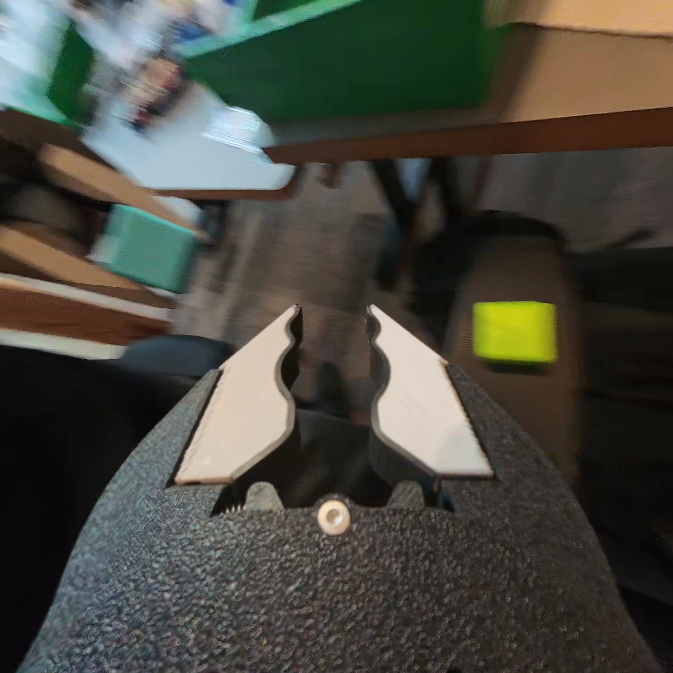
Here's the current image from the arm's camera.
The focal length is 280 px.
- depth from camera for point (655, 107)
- About 17.6 centimetres.
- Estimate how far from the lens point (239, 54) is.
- The camera is 24.4 centimetres from point (239, 54).
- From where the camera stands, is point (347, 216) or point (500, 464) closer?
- Point (500, 464).
